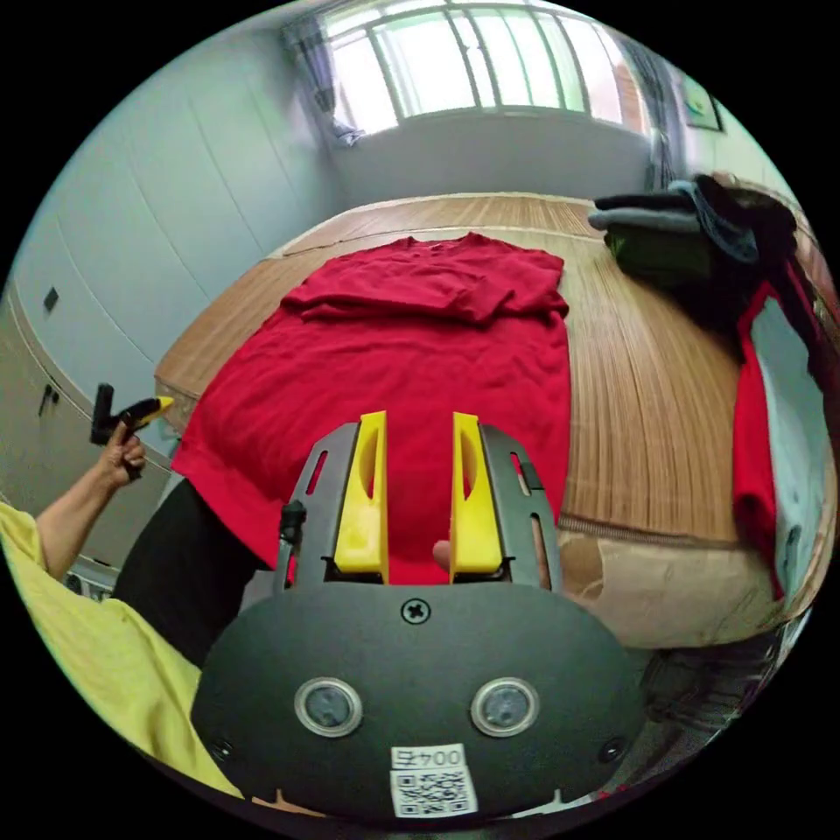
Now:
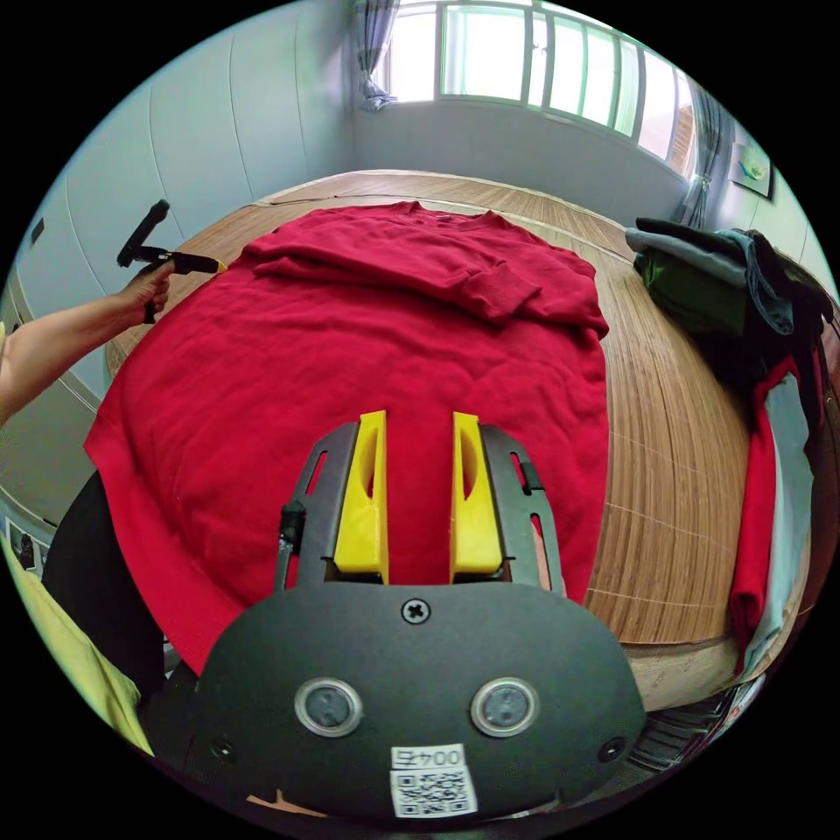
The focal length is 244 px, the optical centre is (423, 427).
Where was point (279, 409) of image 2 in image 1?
[352, 401]
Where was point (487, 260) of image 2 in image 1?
[471, 278]
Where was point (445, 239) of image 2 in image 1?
[438, 268]
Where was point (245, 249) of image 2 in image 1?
[283, 301]
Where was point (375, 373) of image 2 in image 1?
[409, 370]
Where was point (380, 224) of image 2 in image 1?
[387, 265]
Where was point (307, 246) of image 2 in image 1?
[338, 293]
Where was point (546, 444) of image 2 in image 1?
[522, 392]
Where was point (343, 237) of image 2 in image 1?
[363, 281]
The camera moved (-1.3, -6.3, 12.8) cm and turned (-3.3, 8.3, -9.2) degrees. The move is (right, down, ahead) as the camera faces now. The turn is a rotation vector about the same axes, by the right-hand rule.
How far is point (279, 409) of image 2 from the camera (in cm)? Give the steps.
Same point in image 1: (352, 401)
Lens distortion: too large to triangulate
Estimated depth ≈ 20.6 cm
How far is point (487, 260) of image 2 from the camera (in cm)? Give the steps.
Same point in image 1: (471, 278)
Lens distortion: too large to triangulate
Estimated depth ≈ 33.1 cm
